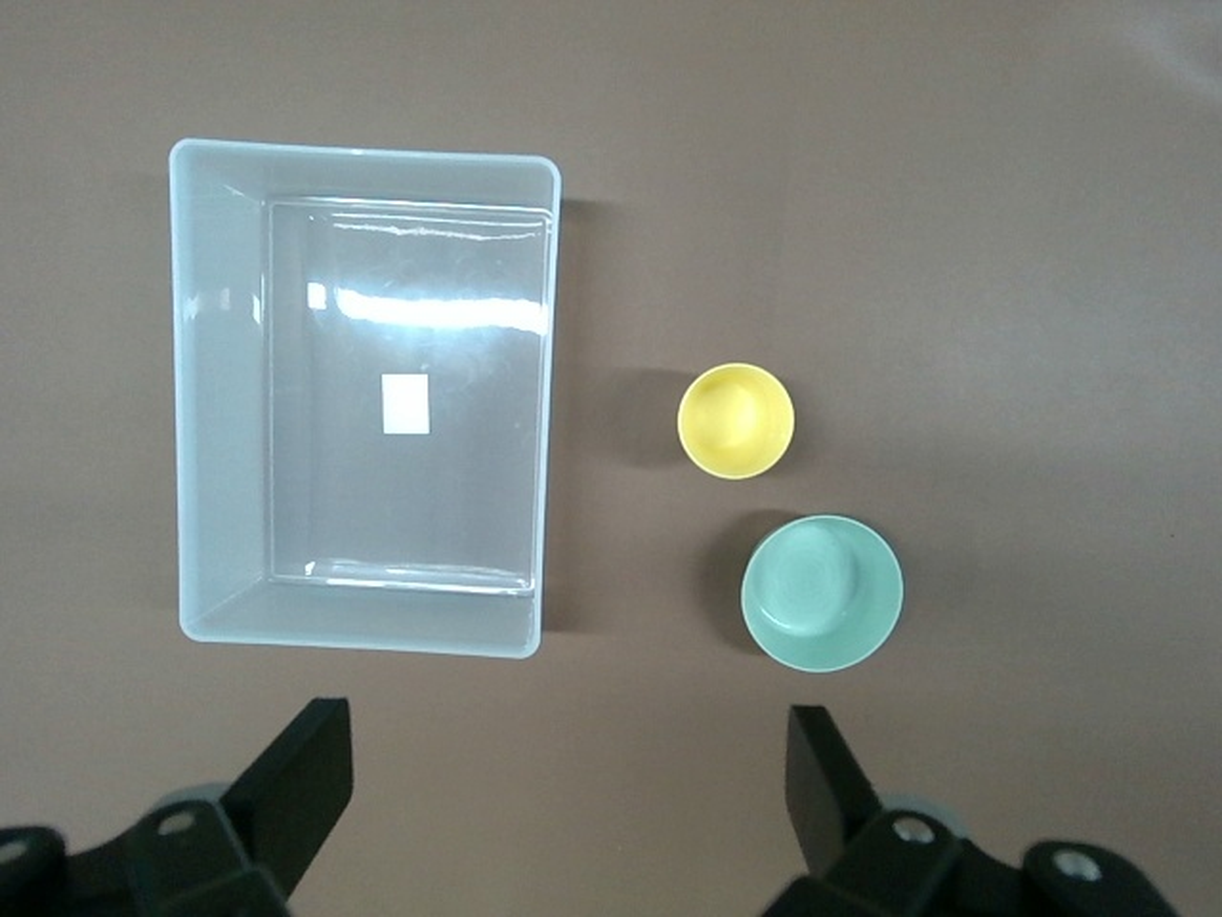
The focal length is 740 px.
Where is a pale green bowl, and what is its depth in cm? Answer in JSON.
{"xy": [821, 593], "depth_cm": 59.0}
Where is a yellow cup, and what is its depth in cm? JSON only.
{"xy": [736, 419], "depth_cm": 56.6}
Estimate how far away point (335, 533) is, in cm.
58.2
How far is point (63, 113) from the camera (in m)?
0.540
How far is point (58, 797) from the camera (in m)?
0.607
